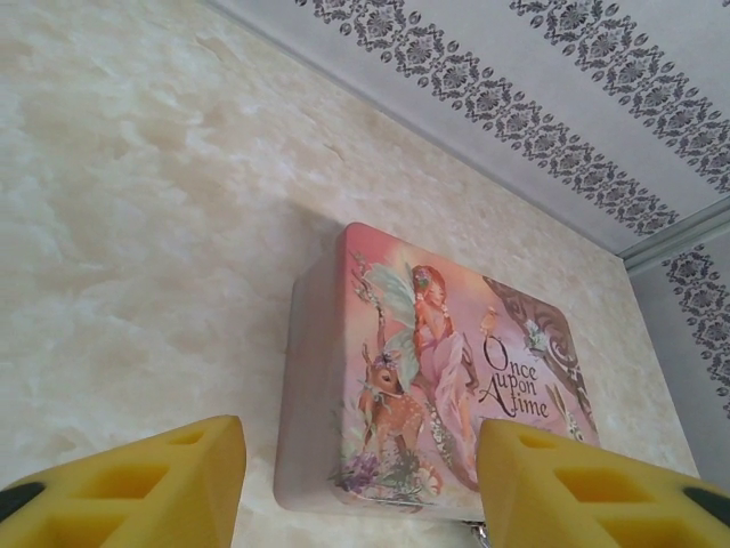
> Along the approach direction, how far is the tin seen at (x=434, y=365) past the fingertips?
Estimated 17.0 cm.
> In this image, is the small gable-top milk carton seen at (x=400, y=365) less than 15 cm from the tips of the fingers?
I can't spot any small gable-top milk carton.
